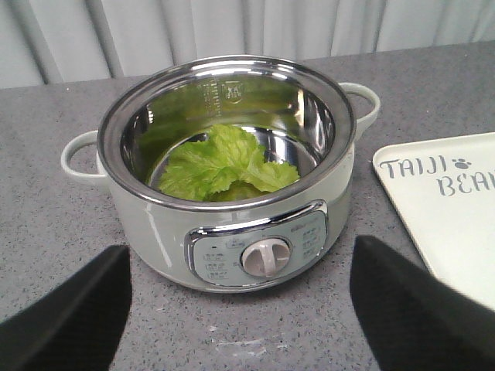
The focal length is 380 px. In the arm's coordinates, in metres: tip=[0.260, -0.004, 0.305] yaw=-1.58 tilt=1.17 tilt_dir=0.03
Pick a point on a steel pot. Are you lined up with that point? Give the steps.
Steel pot: pixel (246, 245)
Spot straight below the gripper: below the picture
Gap right in the picture ≈ -0.003 m
Gap up in the picture ≈ 0.100 m
Picture right, in the arm's axes = (cos(yaw), sin(yaw)) = (cos(-1.58), sin(-1.58)) = (-0.009, -1.000)
Picture up, in the arm's axes = (-sin(yaw), cos(yaw)) = (1.000, -0.009)
Move = gap right × picture right + gap up × picture up = -0.003 × (-0.009, -1.000) + 0.100 × (1.000, -0.009) = (0.100, 0.002) m
Goal = tip + move = (0.260, -0.004) + (0.100, 0.002) = (0.360, -0.002) m
Length of the move = √(0.100² + 0.002²) = 0.100 m
Lined up (within 0.02 m)? 0.100 ≥ 0.02, so no
